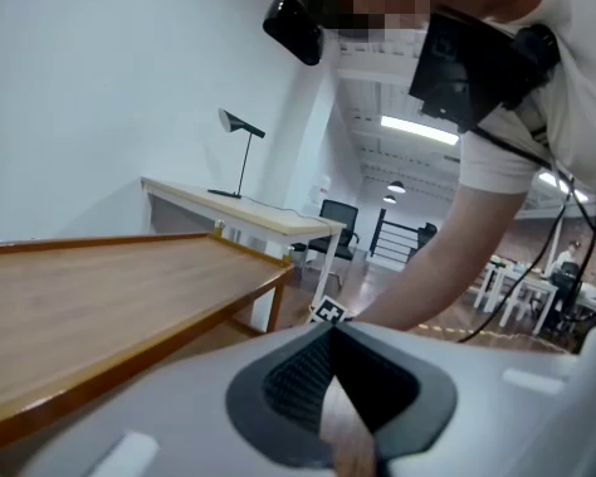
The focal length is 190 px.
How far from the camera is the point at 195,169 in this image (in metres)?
1.145

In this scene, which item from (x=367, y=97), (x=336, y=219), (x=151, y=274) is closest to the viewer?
(x=151, y=274)

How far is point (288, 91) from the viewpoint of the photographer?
1606 mm

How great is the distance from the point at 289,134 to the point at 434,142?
3039 mm

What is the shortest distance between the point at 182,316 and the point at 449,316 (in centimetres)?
246.9

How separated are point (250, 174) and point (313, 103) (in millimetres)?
994

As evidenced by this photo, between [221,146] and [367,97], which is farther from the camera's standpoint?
[367,97]

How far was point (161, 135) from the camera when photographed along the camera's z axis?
855 millimetres

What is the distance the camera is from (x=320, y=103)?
5.876 feet

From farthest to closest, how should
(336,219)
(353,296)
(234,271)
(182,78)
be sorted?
(336,219) > (353,296) > (182,78) > (234,271)

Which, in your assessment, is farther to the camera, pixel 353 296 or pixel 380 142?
pixel 380 142

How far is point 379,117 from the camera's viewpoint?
3087mm

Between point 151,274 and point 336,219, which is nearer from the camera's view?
point 151,274

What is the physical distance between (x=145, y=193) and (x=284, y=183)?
123.3 cm

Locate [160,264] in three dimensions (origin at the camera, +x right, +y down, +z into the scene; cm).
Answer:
(-22.4, 4.4, 27.6)

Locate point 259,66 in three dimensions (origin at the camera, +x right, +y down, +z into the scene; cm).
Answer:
(-33.9, -136.3, 118.1)

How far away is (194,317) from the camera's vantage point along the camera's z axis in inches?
7.12

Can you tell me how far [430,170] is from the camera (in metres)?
3.571

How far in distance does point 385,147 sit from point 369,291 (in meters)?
3.436

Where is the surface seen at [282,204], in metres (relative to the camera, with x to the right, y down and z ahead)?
(-0.158, -0.337, 1.865)

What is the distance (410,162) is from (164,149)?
4.595m

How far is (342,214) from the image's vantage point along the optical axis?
7.203 feet

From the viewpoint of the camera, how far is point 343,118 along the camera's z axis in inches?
123.54
